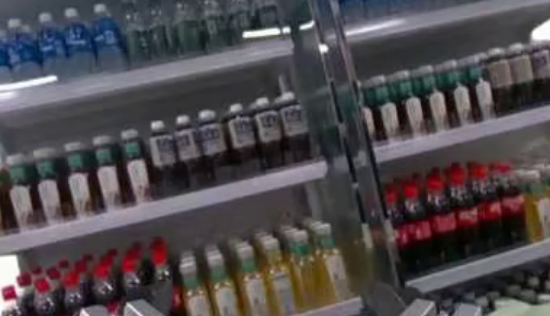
Is the point at column 174, row 41 less than 0.8 metres out from the lens? Answer: no
Depth estimate for the point at column 549, row 279, please. I need it in meters. Answer: approx. 1.47 metres
The point at column 145, row 112 is less than 3 metres from camera, true? Answer: yes
How far back from the lens is the point at column 115, row 255? I need it in meters. Answer: approx. 1.36 metres
Please tell me the depth of the point at column 280, row 237 as seen from the camera. I need it in meters. Answer: approx. 1.31 metres
How far is it from the point at column 174, row 41 over to the point at column 290, row 31? I need it in meters. Answer: approx. 0.31 metres
